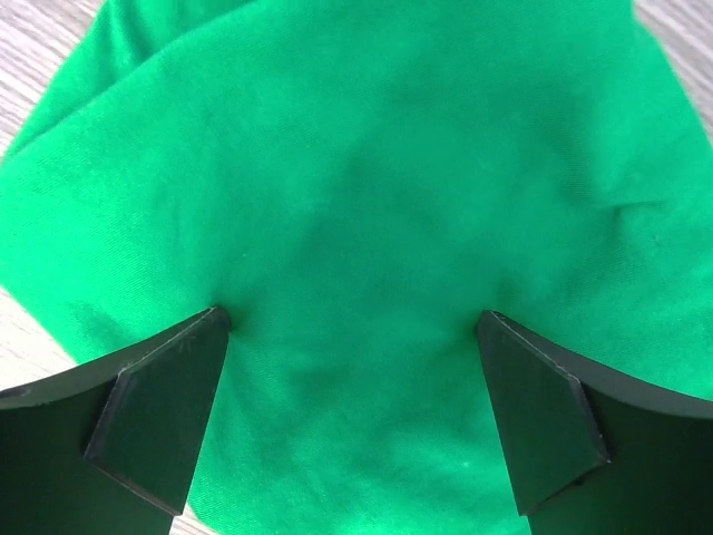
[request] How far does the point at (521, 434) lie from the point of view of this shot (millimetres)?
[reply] The point at (521, 434) sits about 111 mm away.
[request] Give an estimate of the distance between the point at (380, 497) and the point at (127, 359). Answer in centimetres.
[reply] It comes to 10.3 cm.
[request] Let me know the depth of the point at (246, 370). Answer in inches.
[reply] Depth: 5.9 in.
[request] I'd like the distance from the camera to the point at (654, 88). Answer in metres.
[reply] It's roughly 0.135 m from the lens.
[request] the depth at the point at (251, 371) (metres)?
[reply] Approximately 0.150 m.
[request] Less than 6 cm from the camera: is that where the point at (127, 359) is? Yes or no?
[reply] No
